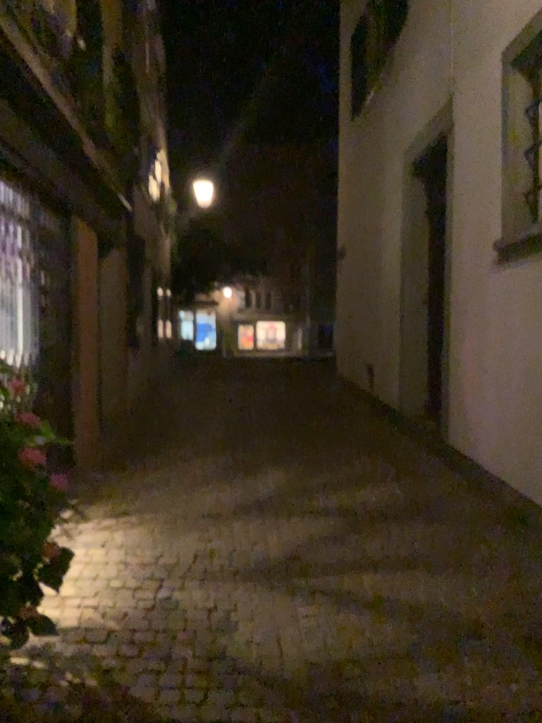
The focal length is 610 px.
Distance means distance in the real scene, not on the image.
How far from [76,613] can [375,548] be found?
1.61 metres

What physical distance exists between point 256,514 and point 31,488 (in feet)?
6.84

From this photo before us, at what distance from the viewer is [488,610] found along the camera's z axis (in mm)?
2701

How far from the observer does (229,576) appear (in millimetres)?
3049

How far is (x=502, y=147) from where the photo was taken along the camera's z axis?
4160 mm

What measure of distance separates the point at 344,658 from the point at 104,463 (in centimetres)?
310

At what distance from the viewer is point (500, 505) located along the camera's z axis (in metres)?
3.94

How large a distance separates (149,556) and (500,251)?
303 cm

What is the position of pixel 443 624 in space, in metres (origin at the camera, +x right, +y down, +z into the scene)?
(0.74, 1.15, 2.60)

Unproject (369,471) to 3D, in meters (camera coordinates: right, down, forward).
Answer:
(0.79, 0.93, 4.78)

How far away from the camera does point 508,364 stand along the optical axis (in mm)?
4203

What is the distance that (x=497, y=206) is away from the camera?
4.21 meters

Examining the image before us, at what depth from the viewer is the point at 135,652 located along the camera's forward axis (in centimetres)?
238

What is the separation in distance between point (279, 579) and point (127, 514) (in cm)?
125

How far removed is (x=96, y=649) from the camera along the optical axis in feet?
7.84

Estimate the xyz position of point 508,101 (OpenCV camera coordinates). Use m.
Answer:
(1.63, -1.72, 4.16)

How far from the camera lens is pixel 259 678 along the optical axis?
225cm

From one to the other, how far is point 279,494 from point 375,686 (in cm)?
212
